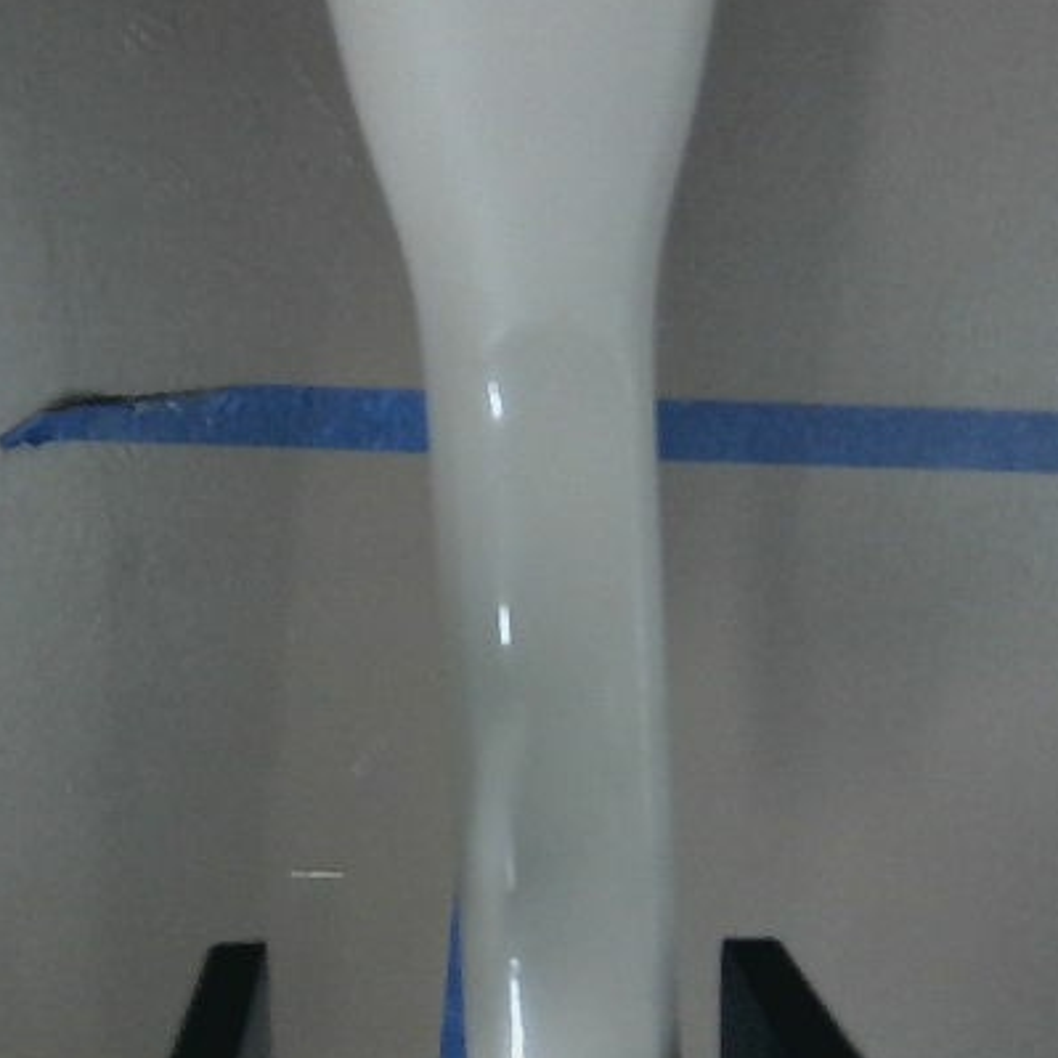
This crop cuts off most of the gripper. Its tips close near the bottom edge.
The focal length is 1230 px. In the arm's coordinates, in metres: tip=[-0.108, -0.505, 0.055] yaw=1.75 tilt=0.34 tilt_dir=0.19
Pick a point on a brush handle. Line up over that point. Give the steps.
Brush handle: pixel (544, 454)
Going straight down, the gripper lands at: (496, 1011)
Gap right in the picture: about 0.002 m
Gap up in the picture: about 0.081 m
Picture right, in the arm's axes = (cos(yaw), sin(yaw)) = (cos(1.75), sin(1.75)) = (-0.178, 0.984)
Picture up, in the arm's axes = (-sin(yaw), cos(yaw)) = (-0.984, -0.178)
Move = gap right * picture right + gap up * picture up = 0.002 * (-0.178, 0.984) + 0.081 * (-0.984, -0.178) = (-0.080, -0.012) m
Goal = tip + move = (-0.108, -0.505) + (-0.080, -0.012) = (-0.188, -0.517) m
Length of the move = sqrt((-0.080)^2 + (-0.012)^2) = 0.081 m
Lined up before moving (within 0.02 m)? 0.081 >= 0.02, so no
